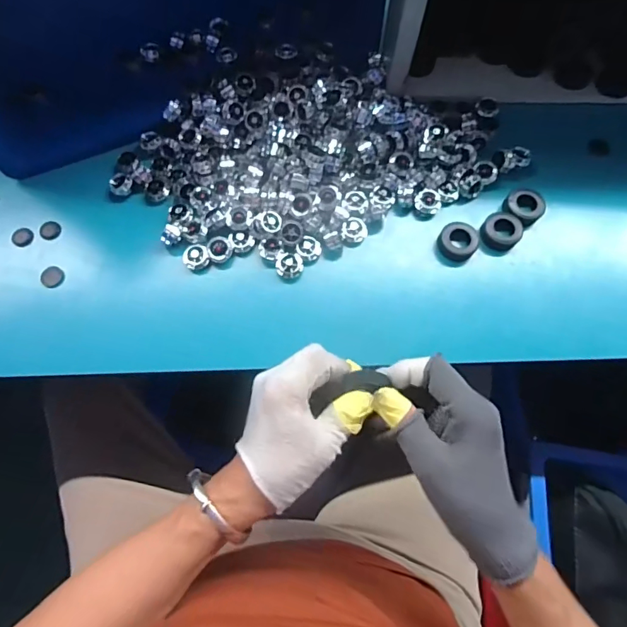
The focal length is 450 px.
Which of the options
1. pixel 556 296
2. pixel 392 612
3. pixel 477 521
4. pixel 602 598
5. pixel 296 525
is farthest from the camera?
pixel 602 598

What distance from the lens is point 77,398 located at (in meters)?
0.60

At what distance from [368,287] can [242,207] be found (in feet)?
0.49

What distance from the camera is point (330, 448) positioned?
0.35 m

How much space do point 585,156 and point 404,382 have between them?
13.58 inches

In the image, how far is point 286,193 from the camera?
1.447 ft

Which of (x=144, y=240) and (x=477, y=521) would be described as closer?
(x=477, y=521)

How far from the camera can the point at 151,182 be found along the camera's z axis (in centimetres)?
46.6

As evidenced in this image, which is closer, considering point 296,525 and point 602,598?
point 296,525

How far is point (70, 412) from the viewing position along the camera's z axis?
23.51 inches

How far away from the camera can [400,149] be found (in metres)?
0.47

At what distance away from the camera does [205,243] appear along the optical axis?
44.8 cm

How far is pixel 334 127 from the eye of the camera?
463mm

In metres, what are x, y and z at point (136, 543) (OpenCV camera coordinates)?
(-0.135, 0.170, 0.358)

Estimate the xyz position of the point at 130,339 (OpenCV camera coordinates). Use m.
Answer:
(-0.179, 0.022, 0.438)

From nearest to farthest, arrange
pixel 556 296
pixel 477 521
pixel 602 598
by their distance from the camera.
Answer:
pixel 477 521 < pixel 556 296 < pixel 602 598

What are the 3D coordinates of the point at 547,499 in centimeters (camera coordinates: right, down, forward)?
(27.2, 21.2, 57.6)

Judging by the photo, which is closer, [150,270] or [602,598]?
[150,270]

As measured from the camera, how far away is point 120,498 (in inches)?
22.98

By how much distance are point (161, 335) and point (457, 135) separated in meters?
0.38

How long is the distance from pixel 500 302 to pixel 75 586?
422 millimetres

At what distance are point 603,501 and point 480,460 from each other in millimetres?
359

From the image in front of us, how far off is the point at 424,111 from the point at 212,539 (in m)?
0.45
